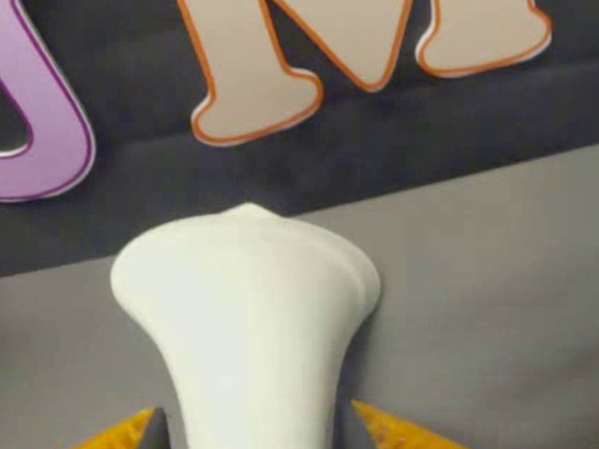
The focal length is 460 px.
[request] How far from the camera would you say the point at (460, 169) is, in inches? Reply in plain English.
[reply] The point at (460, 169) sits 18.7 in from the camera.
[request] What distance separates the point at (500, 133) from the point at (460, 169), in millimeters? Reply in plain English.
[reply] Between the point at (500, 133) and the point at (460, 169), the distance is 63 mm.
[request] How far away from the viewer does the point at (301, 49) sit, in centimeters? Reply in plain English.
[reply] The range from the camera to the point at (301, 49) is 37.3 cm.
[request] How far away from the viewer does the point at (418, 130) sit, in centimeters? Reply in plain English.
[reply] In this image, the depth of the point at (418, 130) is roughly 43.6 cm.
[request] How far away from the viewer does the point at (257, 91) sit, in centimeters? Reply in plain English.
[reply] The point at (257, 91) sits 39.7 cm from the camera.
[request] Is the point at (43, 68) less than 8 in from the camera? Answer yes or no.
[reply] no
